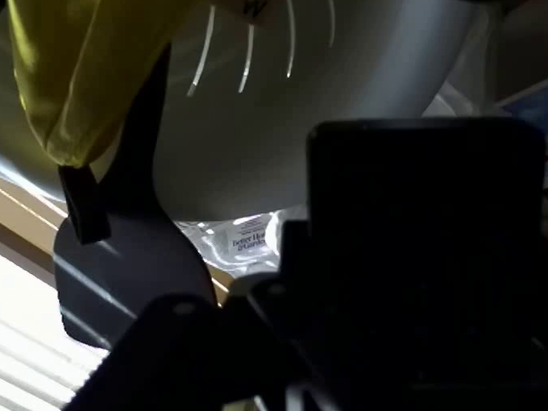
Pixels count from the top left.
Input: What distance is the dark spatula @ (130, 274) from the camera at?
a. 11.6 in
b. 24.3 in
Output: a
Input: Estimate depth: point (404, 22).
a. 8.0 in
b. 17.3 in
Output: a
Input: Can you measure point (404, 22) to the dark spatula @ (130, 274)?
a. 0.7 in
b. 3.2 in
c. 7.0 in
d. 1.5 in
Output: c
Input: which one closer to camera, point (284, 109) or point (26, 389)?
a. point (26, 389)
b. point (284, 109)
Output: b
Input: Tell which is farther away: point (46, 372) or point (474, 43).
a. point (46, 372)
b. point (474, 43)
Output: a
